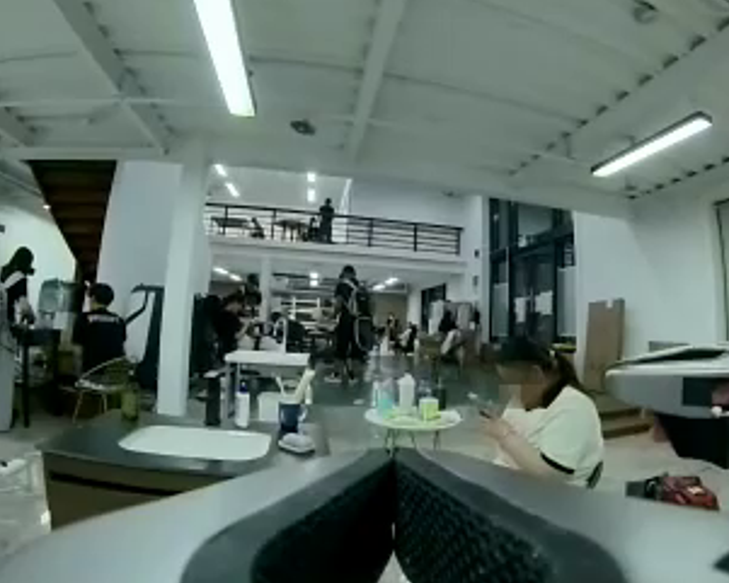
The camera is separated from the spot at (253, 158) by 3.4 metres.
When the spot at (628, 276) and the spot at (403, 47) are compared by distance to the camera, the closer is the spot at (403, 47).
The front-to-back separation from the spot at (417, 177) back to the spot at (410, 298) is 2.3 metres.
